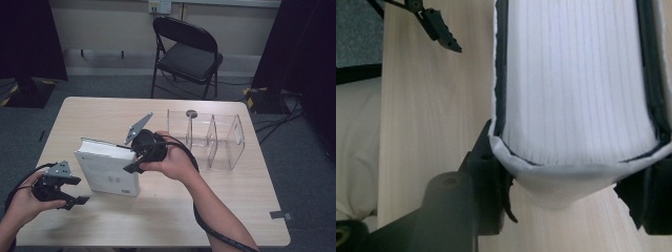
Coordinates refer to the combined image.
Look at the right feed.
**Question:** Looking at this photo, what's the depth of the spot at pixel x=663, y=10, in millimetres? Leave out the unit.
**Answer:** 297

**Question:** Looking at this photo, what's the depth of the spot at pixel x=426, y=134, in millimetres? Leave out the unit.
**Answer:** 293

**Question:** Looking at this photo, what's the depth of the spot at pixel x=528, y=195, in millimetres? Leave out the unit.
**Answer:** 256

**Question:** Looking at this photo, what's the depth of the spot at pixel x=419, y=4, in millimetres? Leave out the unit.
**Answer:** 223

